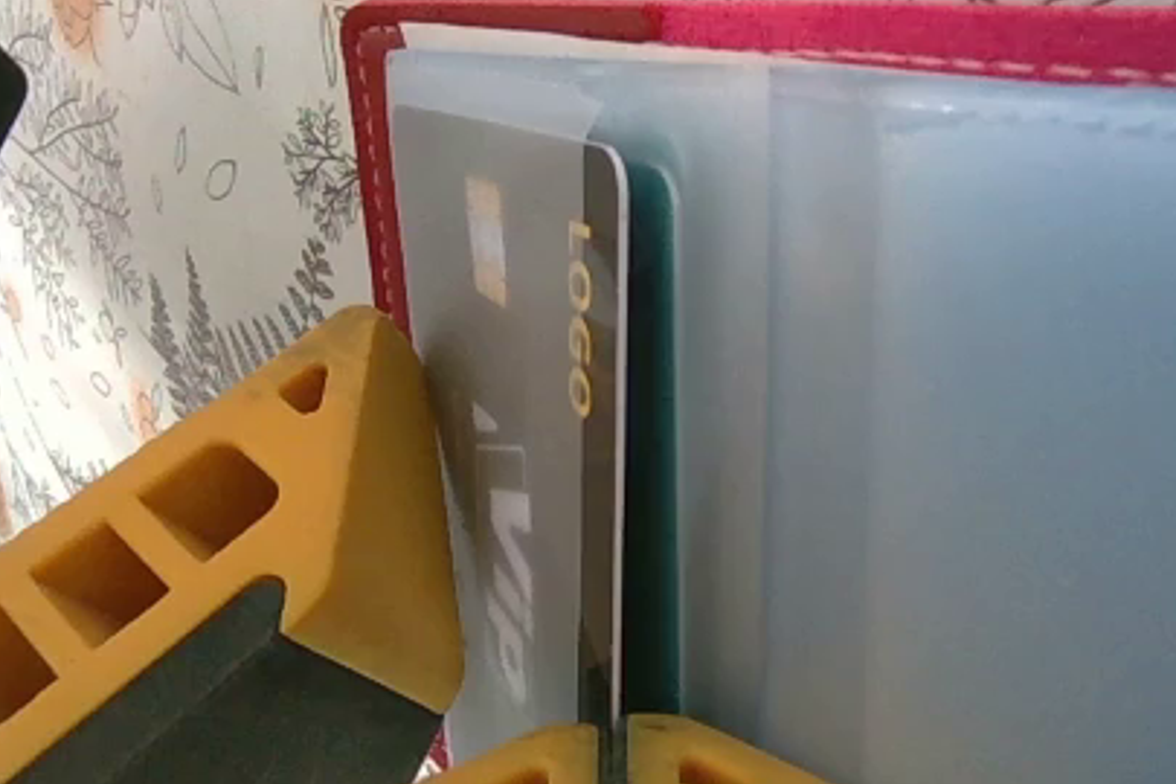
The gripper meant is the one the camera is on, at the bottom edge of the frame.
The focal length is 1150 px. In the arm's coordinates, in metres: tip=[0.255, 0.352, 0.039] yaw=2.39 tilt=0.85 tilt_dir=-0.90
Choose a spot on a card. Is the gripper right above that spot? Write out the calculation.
Card: pixel (518, 396)
Where the gripper would land: (708, 723)
Gap right in the image ≈ -0.026 m
Gap up in the image ≈ 0.024 m
Image right, in the arm's axes = (cos(yaw), sin(yaw)) = (cos(2.39), sin(2.39)) = (-0.731, 0.683)
Image up, in the arm's axes = (-sin(yaw), cos(yaw)) = (-0.683, -0.731)
Move = gap right × image right + gap up × image up = -0.026 × (-0.731, 0.683) + 0.024 × (-0.683, -0.731) = (0.003, -0.035) m
New position = tip + move = (0.255, 0.352) + (0.003, -0.035) = (0.258, 0.317) m
Distance to move = √(0.003² + (-0.035)²) = 0.035 m
Lined up (within 0.02 m)? 0.035 ≥ 0.02, so no
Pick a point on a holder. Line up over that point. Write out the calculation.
Holder: pixel (547, 30)
Where the gripper would land: (708, 723)
Gap right in the image ≈ -0.029 m
Gap up in the image ≈ 0.057 m
Image right, in the arm's axes = (cos(yaw), sin(yaw)) = (cos(2.39), sin(2.39)) = (-0.731, 0.683)
Image up, in the arm's axes = (-sin(yaw), cos(yaw)) = (-0.683, -0.731)
Move = gap right × image right + gap up × image up = -0.029 × (-0.731, 0.683) + 0.057 × (-0.683, -0.731) = (-0.018, -0.061) m
New position = tip + move = (0.255, 0.352) + (-0.018, -0.061) = (0.237, 0.291) m
Distance to move = √((-0.018)² + (-0.061)²) = 0.064 m
Lined up before the move (within 0.02 m)? 0.064 ≥ 0.02, so no
